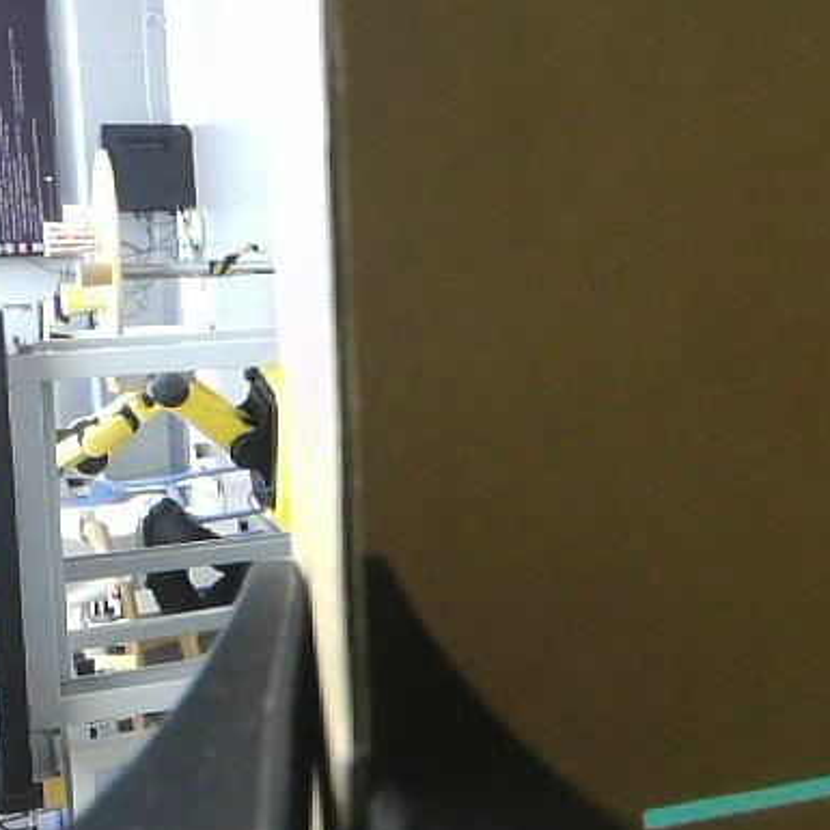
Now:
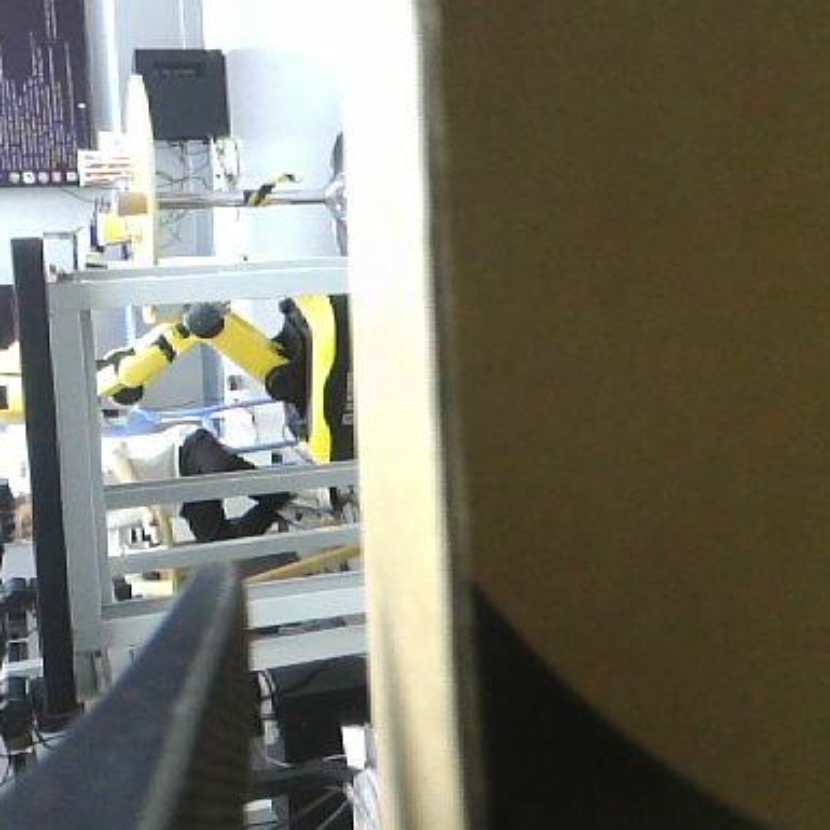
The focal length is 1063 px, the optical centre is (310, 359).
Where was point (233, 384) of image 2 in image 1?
[199, 452]
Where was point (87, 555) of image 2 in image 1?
[45, 627]
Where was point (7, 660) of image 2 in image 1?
out of view
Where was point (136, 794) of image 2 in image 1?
on the gripper
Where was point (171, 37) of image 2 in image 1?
[137, 113]
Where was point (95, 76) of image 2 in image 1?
[62, 150]
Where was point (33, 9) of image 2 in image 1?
[1, 84]
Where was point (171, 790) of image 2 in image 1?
on the gripper
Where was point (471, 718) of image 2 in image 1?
on the gripper
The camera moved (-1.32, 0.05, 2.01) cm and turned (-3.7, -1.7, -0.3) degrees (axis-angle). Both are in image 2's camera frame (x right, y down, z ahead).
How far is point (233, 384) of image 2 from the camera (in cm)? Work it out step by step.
Match in image 1: (199, 452)
Lens distortion: small
Without the rotation = (199, 452) rotated by (3.7, 1.7, 0.3) degrees = (231, 382)
Shift in x = 231 - 233 = -2 px, too small to triangulate
Estimated depth ≈ 487.2 cm
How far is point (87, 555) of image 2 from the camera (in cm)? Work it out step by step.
Match in image 1: (45, 627)
Lens distortion: small
Without the rotation = (45, 627) rotated by (3.7, 1.7, 0.3) degrees = (81, 552)
Shift in x = 81 - 87 = -6 px, too small to triangulate
Estimated depth ≈ 187.0 cm
